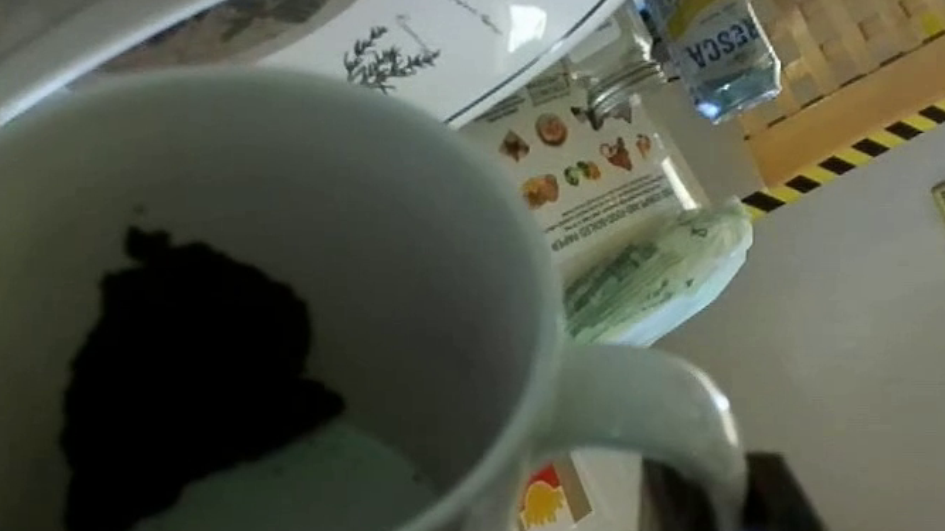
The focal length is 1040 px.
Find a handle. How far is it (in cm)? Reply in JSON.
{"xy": [638, 401], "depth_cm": 15.1}
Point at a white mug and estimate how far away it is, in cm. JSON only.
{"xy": [285, 167], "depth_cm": 17.1}
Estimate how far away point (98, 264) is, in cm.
17.2
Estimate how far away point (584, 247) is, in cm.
54.8
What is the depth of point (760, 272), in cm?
213.1
